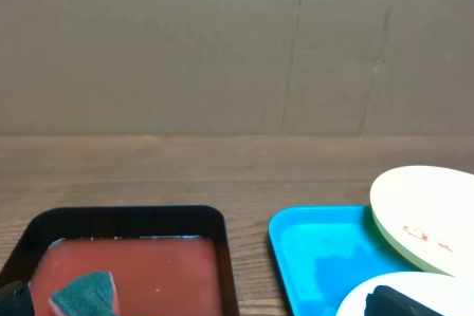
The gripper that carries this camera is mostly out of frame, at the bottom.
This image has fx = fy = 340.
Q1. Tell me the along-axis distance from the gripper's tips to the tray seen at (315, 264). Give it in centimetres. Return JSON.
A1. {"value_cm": 19.3}

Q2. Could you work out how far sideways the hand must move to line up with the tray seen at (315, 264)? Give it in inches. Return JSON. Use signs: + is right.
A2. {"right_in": 4.5}

